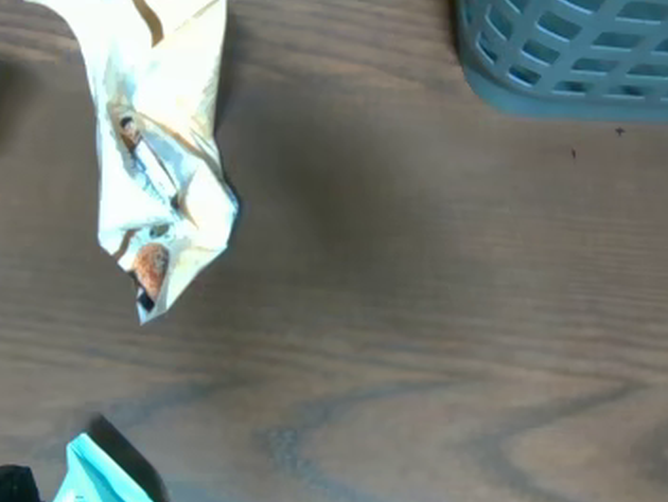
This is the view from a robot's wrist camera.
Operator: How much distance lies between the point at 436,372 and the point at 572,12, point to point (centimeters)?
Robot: 18.8 centimeters
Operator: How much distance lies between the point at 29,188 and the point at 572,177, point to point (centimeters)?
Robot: 31.8 centimeters
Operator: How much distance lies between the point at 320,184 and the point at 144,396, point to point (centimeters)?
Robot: 15.2 centimeters
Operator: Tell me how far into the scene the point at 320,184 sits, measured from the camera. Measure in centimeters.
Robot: 36.0 centimeters
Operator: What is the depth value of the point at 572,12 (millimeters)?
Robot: 282 millimeters
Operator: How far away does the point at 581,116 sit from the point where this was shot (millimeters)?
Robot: 392 millimeters
